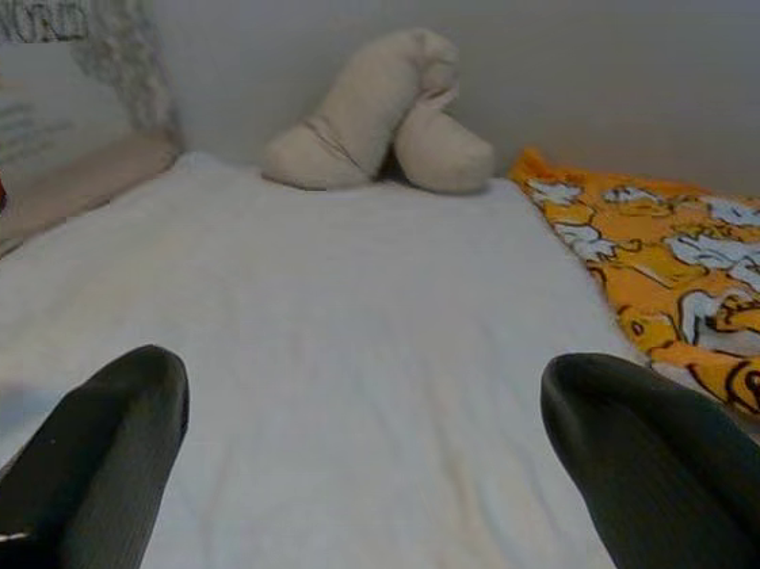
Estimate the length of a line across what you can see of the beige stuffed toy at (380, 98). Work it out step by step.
Actual span ≈ 25.7 cm
Opposite edges: (378, 171), (382, 37)
Apparent span = √((382 - 378)² + (171 - 37)²) = 134 px
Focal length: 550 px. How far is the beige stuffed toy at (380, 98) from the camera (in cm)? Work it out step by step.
Distance = focal length × actual span / apparent span = 550 × 25.7 / 134 = 105.5 cm
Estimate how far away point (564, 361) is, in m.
0.099
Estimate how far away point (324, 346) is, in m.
0.564
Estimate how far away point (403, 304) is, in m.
0.655
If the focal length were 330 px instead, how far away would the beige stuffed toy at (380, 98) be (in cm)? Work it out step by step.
Distance = focal length × actual span / apparent span = 330 × 25.7 / 134 = 63.3 cm
